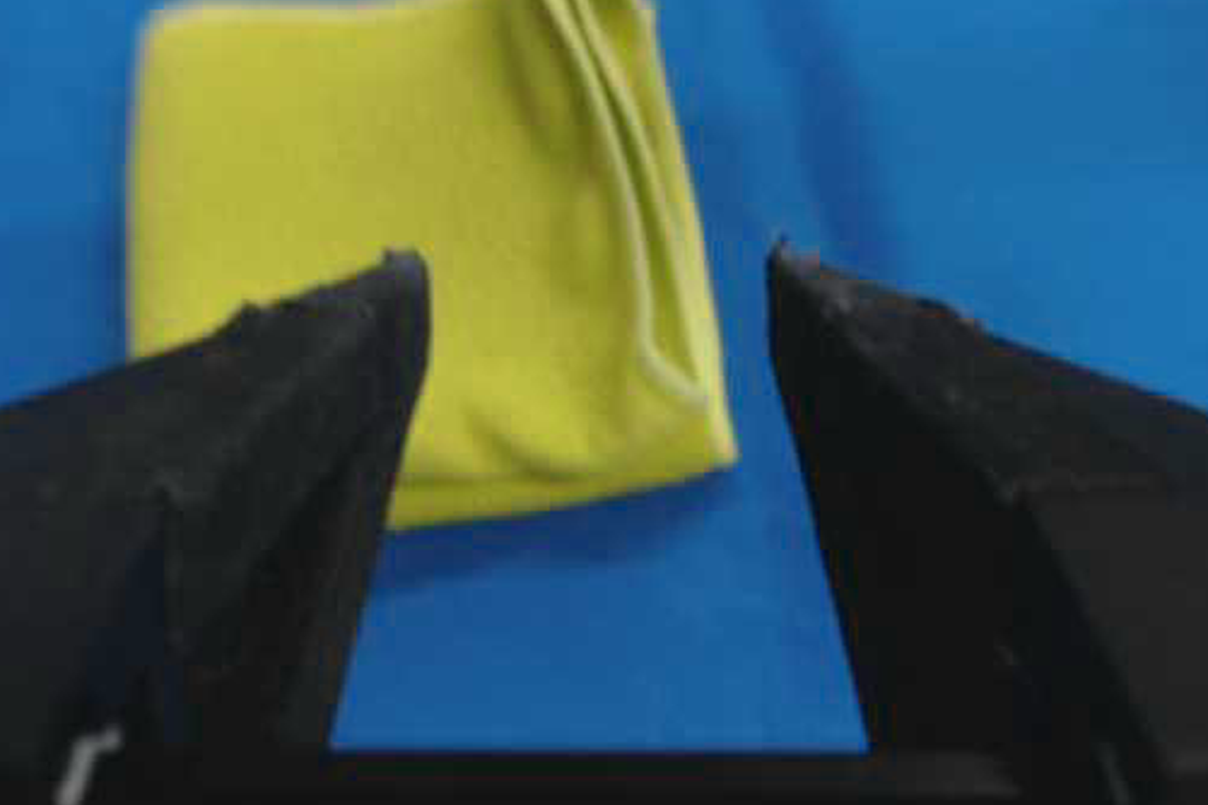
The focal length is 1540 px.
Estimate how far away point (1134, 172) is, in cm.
38.8
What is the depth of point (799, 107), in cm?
40.9
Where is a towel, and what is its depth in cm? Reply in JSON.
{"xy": [478, 121], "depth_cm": 39.5}
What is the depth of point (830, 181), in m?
0.40
